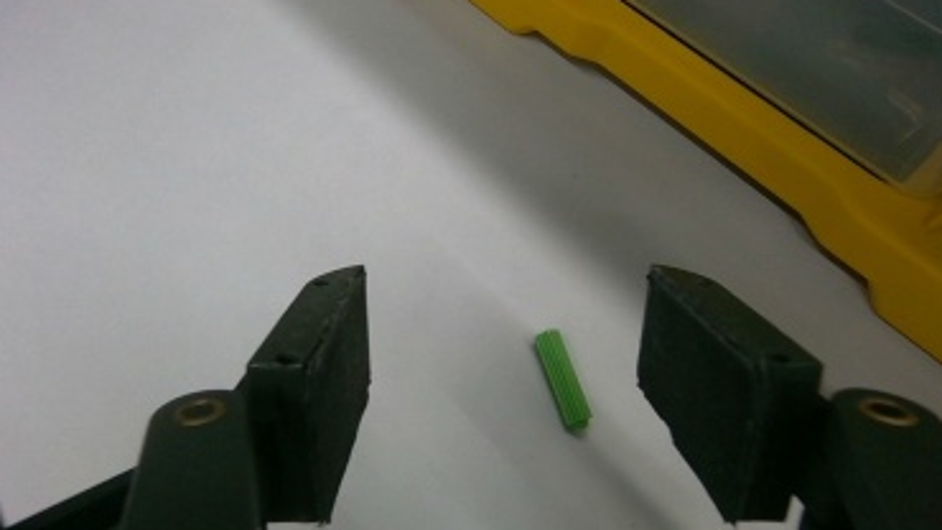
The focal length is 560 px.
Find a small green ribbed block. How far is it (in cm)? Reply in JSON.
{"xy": [566, 393], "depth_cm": 13.4}
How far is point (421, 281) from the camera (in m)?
0.149
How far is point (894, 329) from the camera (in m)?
0.150
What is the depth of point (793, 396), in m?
0.068
